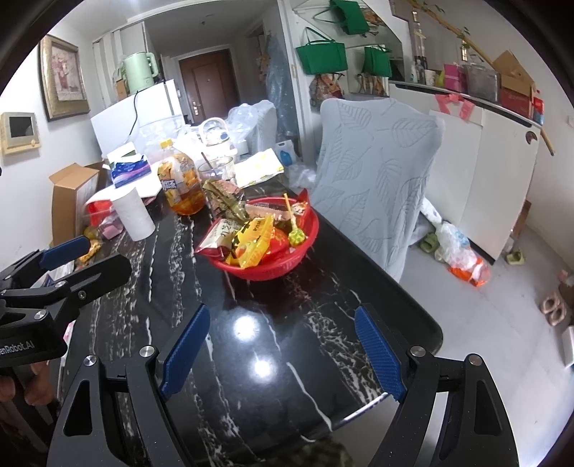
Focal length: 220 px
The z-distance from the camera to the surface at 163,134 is 67.0 cm.
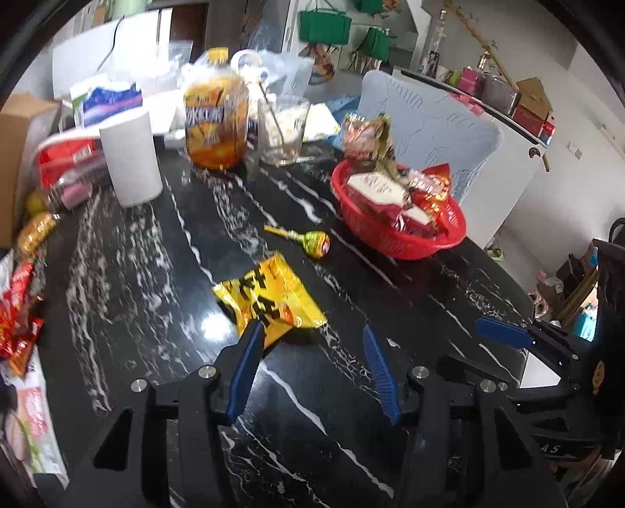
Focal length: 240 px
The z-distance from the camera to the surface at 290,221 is 28.6 cm.
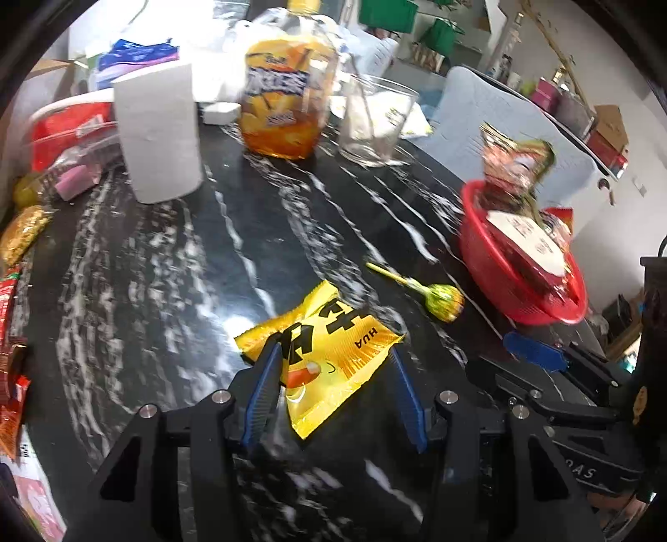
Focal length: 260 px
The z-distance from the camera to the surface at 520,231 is 15.1 cm.
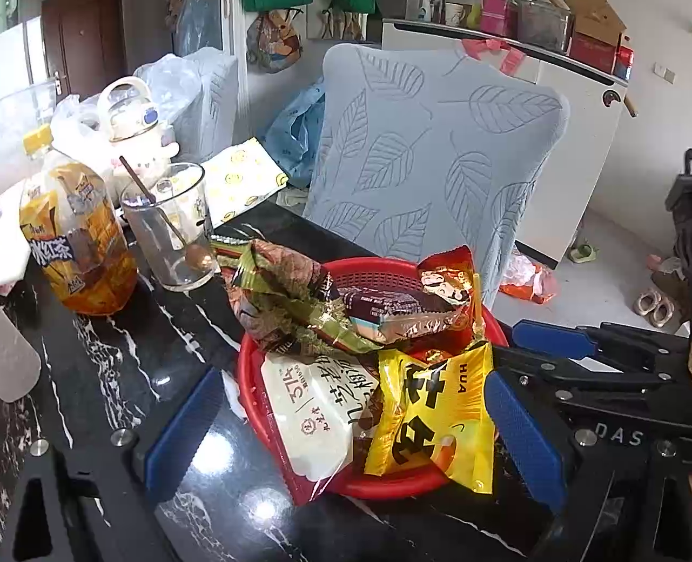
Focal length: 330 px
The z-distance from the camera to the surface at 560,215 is 130.1 cm.
